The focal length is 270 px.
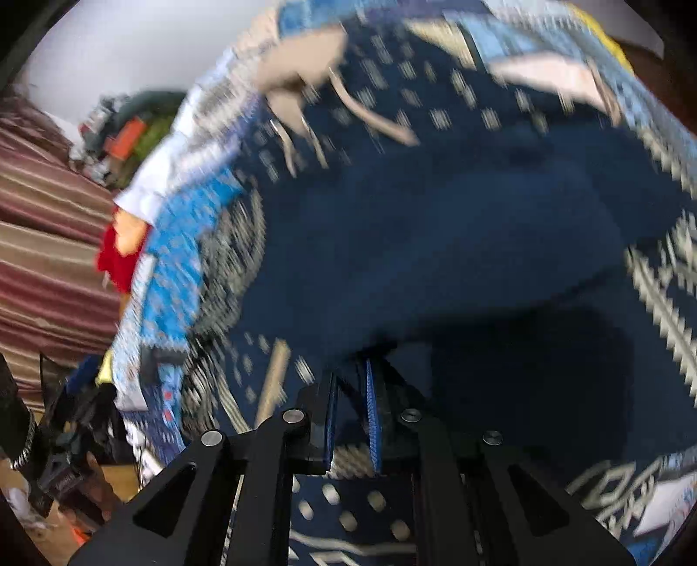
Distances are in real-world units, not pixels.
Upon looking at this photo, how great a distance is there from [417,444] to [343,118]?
188 millimetres

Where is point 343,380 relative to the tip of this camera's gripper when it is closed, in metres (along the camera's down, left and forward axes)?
(0.003, 0.005, -0.014)

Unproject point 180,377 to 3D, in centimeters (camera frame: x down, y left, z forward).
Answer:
(12.0, 24.4, 31.1)

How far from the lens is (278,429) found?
6.9 centimetres

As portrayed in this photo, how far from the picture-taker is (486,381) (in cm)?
10.5

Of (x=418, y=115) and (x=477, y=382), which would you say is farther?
(x=418, y=115)

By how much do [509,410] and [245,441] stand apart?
0.106 meters

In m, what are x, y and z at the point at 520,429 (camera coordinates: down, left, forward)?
(0.060, -0.074, 0.089)

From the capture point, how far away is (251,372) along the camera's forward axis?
0.636 feet

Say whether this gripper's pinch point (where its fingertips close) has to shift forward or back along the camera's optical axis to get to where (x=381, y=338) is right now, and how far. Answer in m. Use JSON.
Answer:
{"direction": "back", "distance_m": 0.020}

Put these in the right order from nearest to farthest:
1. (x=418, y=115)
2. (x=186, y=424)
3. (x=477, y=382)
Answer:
1. (x=477, y=382)
2. (x=418, y=115)
3. (x=186, y=424)

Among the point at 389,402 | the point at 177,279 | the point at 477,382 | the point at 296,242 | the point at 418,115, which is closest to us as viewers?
the point at 389,402

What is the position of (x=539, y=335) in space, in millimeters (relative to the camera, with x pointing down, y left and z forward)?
(19, -84, 95)

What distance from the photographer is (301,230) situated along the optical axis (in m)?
0.187

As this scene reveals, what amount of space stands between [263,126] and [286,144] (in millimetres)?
55

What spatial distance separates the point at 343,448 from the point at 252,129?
30.8 cm

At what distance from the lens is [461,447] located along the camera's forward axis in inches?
2.51

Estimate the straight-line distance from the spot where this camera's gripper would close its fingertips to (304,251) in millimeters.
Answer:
91

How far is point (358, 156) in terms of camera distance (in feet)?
0.506

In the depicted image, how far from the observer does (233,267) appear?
0.897 ft

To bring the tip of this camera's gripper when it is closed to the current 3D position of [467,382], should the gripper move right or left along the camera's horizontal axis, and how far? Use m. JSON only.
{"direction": "right", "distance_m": 0.052}

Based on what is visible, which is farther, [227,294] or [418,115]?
[227,294]

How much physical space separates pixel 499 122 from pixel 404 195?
0.075 m

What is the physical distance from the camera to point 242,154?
0.794 ft

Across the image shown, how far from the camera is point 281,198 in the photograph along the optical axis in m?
0.213

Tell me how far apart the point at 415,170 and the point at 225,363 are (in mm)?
231

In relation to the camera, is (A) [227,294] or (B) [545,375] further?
(A) [227,294]
